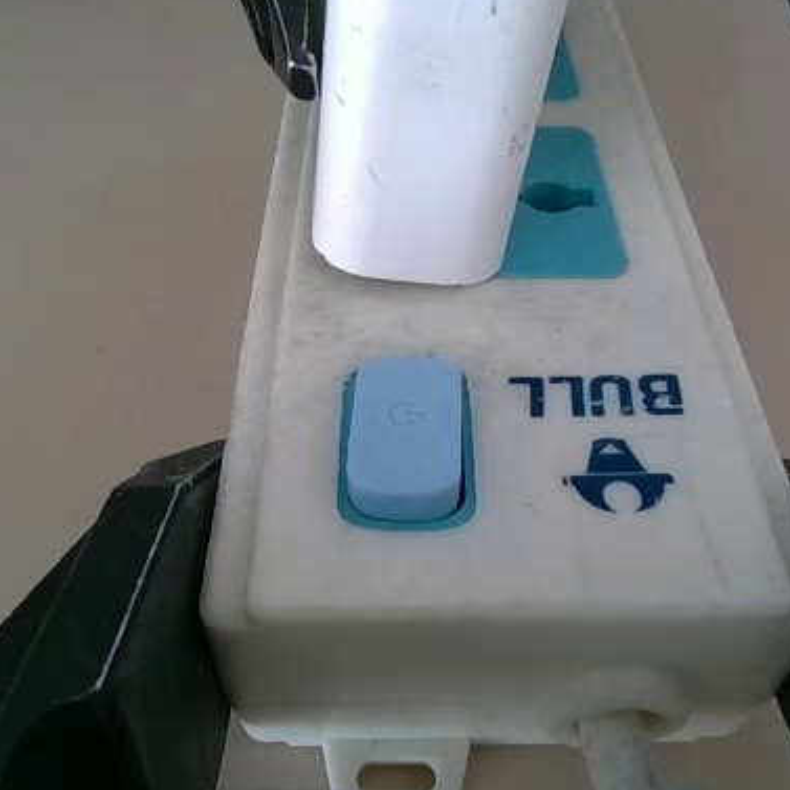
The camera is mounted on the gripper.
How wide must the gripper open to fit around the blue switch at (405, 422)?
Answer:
It's about 0.011 metres across.
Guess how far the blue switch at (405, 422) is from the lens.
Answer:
I'd estimate 0.079 metres.
